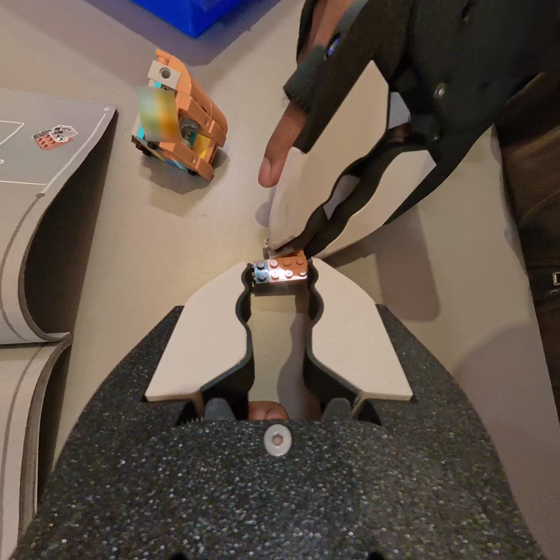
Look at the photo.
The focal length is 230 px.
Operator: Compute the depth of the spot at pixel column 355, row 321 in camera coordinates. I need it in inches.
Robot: 3.4in.
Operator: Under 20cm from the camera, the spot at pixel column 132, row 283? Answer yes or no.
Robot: Yes
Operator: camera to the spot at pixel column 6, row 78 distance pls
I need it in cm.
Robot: Estimated at 16.0cm.
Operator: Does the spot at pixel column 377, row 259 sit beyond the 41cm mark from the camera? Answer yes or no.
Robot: No
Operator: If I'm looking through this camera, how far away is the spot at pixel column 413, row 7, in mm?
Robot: It's roughly 85mm from the lens.
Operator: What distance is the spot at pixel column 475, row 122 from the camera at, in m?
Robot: 0.116m or so.
